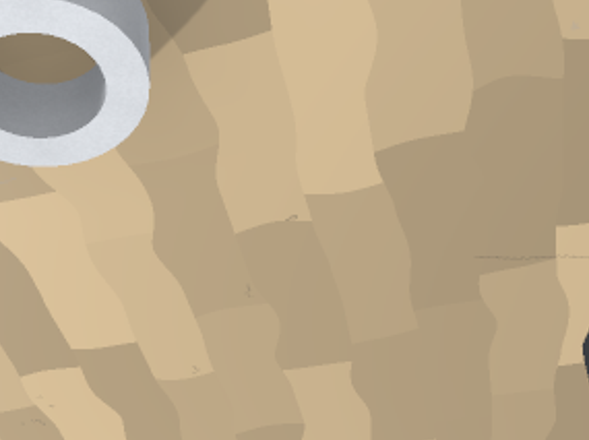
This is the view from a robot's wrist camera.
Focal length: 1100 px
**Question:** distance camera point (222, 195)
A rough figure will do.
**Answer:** 31 centimeters

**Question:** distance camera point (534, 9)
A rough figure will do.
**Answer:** 27 centimeters

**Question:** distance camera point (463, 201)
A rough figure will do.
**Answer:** 32 centimeters

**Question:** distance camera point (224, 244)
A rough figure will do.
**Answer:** 32 centimeters

